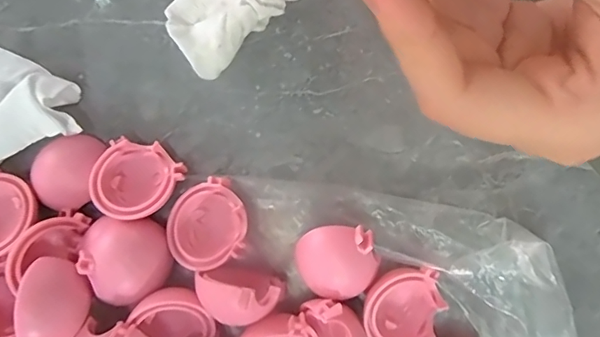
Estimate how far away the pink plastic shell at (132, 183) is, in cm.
17.7
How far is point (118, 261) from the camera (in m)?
0.163
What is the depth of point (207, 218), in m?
0.167
